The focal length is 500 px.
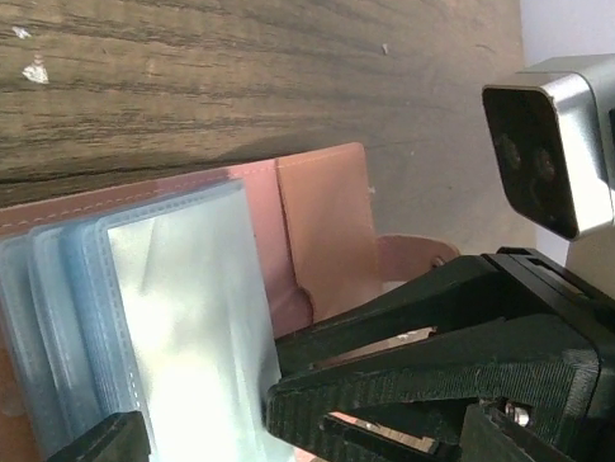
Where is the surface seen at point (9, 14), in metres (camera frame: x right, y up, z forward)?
(-0.060, 0.043, 0.100)

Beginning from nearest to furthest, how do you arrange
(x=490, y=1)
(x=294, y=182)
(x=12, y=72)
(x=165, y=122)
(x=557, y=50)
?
(x=12, y=72) < (x=165, y=122) < (x=294, y=182) < (x=490, y=1) < (x=557, y=50)

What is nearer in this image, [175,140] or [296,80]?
[175,140]

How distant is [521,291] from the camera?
5.82 inches

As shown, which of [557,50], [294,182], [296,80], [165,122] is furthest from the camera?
[557,50]

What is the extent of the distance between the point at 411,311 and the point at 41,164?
0.110 m

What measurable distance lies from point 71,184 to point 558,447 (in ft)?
0.431

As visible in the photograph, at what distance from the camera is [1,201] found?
0.096 metres

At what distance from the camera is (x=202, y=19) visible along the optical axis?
147 millimetres

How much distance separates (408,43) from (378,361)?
217mm

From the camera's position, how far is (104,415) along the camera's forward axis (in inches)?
3.58

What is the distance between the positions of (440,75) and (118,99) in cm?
26.2

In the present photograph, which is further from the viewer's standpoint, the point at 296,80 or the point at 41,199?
the point at 296,80

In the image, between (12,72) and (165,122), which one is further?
(165,122)

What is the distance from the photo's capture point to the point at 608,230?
143mm

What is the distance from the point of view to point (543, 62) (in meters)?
0.143

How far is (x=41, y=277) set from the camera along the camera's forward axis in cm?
8.5

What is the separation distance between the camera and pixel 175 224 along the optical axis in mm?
107

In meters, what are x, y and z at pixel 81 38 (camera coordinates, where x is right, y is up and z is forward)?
(-0.051, 0.043, 0.113)

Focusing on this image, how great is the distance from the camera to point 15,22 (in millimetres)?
101

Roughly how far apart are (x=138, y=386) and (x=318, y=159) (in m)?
0.106

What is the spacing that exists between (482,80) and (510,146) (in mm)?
323

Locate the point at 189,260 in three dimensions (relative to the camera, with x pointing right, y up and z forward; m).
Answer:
(-0.026, -0.007, 0.111)
